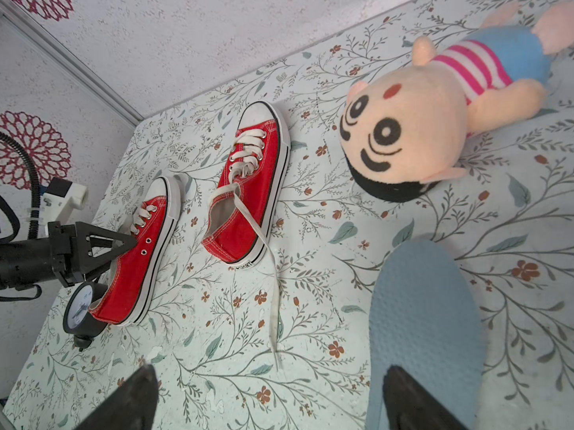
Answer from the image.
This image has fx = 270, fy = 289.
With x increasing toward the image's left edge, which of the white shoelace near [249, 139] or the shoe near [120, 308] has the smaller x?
the white shoelace
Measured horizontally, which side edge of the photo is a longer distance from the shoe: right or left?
right
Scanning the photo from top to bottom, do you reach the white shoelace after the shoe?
no
